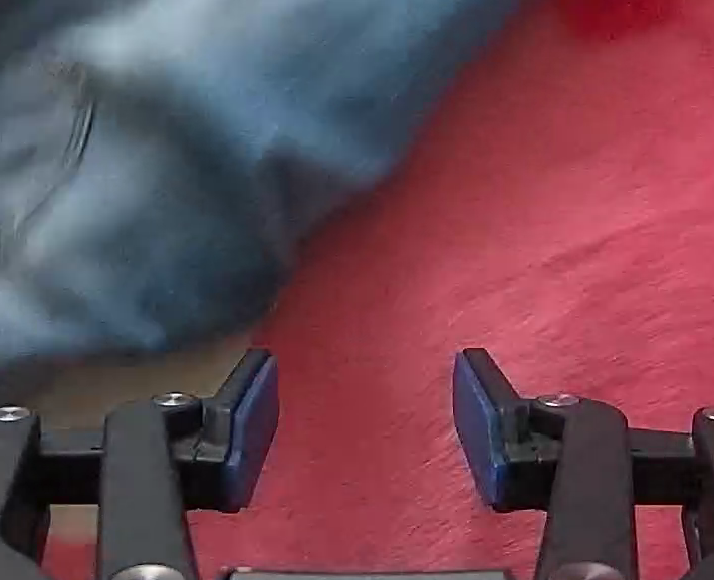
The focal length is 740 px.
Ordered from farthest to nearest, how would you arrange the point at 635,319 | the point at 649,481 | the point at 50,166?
the point at 50,166 → the point at 635,319 → the point at 649,481

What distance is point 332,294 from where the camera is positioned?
20.7cm

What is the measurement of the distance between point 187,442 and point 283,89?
0.446 feet

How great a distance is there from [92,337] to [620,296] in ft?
0.46

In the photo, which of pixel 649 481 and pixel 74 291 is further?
pixel 74 291

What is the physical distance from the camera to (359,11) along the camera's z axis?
216 mm

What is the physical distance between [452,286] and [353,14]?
0.09m

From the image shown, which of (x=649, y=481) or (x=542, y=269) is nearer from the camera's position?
(x=649, y=481)

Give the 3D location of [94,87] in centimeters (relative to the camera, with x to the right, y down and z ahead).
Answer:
(-8.7, -6.4, 22.9)

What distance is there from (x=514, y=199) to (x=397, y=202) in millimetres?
34

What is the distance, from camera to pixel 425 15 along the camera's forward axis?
0.21 m

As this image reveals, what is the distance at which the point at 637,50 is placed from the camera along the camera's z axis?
0.715 ft

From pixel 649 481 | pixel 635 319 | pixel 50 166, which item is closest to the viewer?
pixel 649 481

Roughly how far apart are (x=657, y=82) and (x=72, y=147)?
184 millimetres

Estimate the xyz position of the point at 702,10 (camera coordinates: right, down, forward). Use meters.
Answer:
(0.118, -0.091, 0.221)

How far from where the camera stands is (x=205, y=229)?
0.650 ft

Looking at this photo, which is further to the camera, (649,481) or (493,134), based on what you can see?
(493,134)

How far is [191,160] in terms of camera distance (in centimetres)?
19.8

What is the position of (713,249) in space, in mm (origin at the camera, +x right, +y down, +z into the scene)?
(96, -9, 185)

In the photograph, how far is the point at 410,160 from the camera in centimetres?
21.9

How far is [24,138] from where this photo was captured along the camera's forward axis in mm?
233

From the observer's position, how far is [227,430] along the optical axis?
9.7 centimetres

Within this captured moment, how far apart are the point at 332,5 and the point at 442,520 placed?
15.2 centimetres
